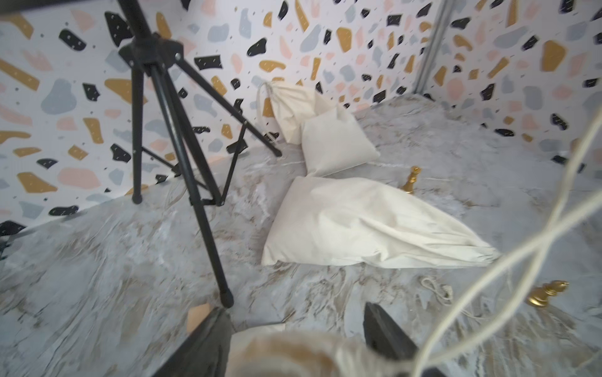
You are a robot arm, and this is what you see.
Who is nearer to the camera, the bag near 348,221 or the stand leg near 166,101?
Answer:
the stand leg
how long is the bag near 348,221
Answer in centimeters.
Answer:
26.0 cm
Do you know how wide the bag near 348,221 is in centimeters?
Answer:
11.2 cm
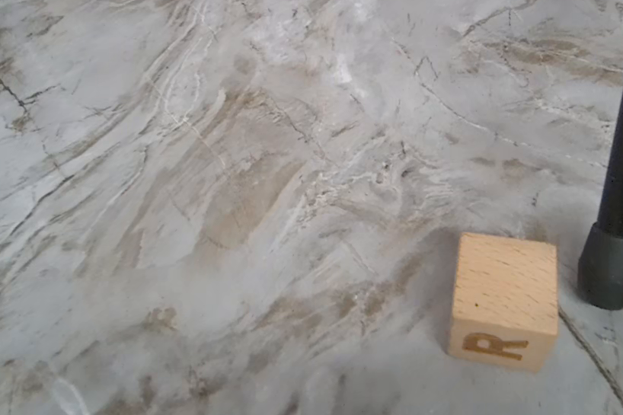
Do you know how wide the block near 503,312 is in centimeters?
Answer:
2.9 cm
